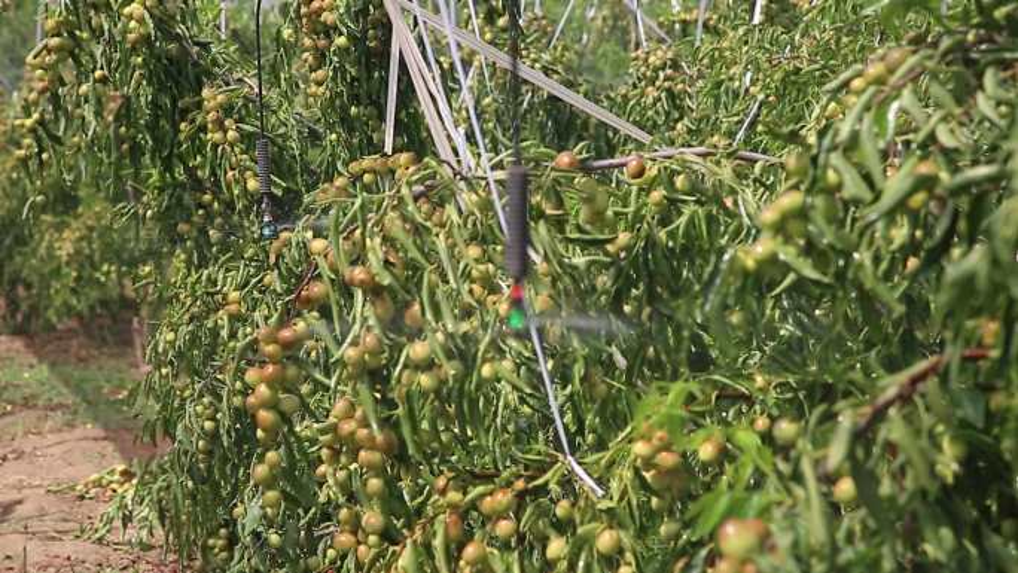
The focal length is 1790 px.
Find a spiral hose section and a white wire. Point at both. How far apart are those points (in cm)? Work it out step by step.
Spiral hose section: at (517, 223), depth: about 193.2 cm
White wire: at (558, 414), depth: about 210.7 cm
Difference in the image plane: about 22.4 cm
Depth difference = 210.7 - 193.2 = 17.5 cm
Straight-line distance = sqrt(difference in the image plane^2 + depth difference^2) = sqrt(22.4^2 + 17.5^2) = 28.4 cm
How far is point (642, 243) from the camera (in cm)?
218.2
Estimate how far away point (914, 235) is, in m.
1.801
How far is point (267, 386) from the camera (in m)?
2.198
